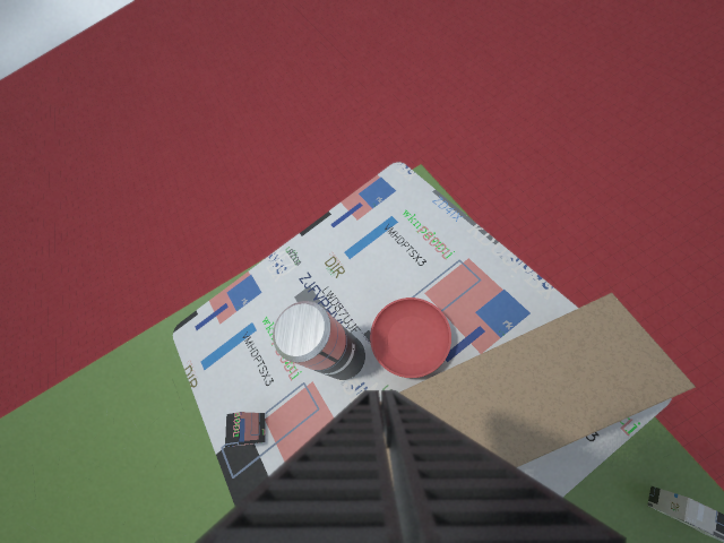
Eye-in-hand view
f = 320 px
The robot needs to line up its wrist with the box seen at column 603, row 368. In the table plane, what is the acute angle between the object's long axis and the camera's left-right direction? 22 degrees
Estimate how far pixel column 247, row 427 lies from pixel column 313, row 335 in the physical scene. 16.1 centimetres
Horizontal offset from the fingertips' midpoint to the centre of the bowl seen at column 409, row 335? 8.0 centimetres
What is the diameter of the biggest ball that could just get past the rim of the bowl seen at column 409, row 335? 8.5 centimetres
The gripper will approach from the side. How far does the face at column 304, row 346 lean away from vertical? 89 degrees
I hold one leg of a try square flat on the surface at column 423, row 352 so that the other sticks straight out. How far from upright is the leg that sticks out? 1 degree
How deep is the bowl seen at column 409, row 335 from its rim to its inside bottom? 1.9 centimetres
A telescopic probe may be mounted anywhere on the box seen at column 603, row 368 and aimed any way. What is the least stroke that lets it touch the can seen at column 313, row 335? 4.8 centimetres
